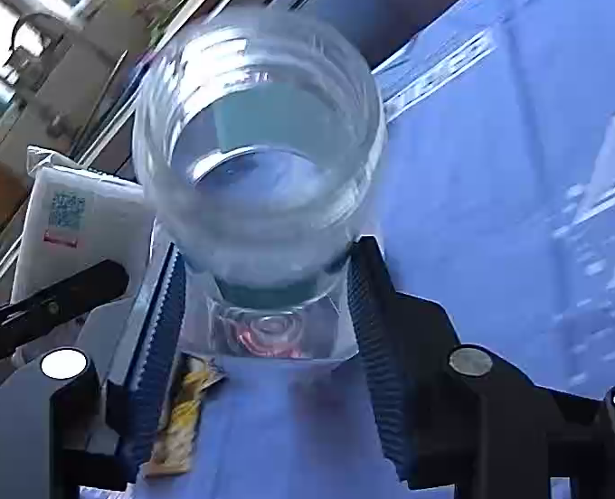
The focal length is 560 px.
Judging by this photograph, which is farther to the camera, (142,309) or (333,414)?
(333,414)

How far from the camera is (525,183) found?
1.066 ft

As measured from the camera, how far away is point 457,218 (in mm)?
361

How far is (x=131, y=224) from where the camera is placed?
0.27 meters

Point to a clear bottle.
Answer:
(260, 139)

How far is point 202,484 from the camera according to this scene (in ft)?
1.38

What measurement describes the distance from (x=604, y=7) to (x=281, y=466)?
382mm

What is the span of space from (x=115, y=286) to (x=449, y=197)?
23.3cm

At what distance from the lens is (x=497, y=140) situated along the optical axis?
36.2 cm

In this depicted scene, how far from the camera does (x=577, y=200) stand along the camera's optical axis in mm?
286

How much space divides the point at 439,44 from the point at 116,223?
358mm

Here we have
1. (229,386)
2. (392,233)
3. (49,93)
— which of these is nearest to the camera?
(392,233)

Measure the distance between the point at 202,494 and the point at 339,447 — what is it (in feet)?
0.47

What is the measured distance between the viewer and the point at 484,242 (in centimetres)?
33.1

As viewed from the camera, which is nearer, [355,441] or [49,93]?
[355,441]

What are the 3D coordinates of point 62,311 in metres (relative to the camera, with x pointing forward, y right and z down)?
(0.220, -0.101, 0.030)

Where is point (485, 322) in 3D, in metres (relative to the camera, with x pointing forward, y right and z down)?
(0.301, 0.098, 0.043)

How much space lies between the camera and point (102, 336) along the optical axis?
0.303 ft
